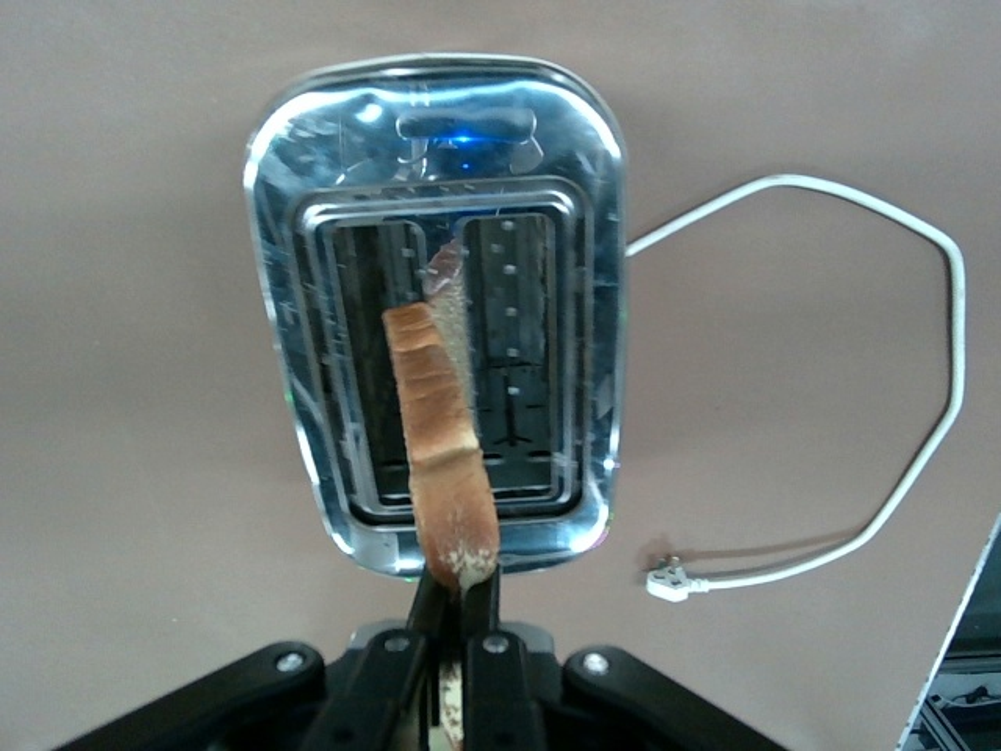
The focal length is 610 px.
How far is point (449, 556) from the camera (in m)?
0.143
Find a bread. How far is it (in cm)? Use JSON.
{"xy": [449, 484], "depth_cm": 15.1}
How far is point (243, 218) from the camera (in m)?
0.410
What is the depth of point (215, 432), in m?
0.484
